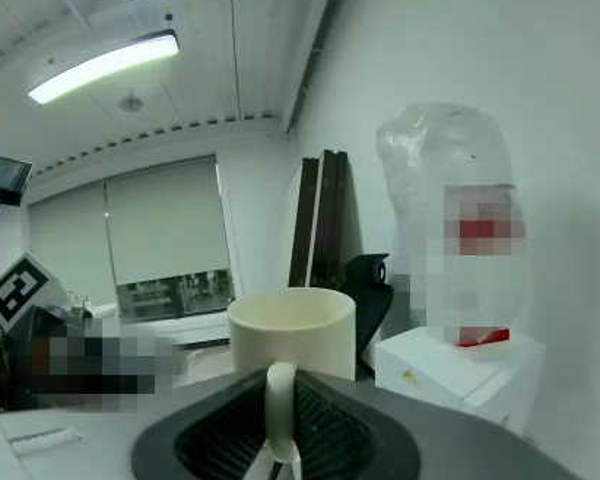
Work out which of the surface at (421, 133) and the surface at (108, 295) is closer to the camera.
the surface at (421, 133)
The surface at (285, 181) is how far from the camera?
8.8 feet
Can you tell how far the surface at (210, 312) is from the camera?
8.6 feet
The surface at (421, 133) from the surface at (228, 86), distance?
7.5 feet
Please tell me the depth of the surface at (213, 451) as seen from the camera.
0.2 feet
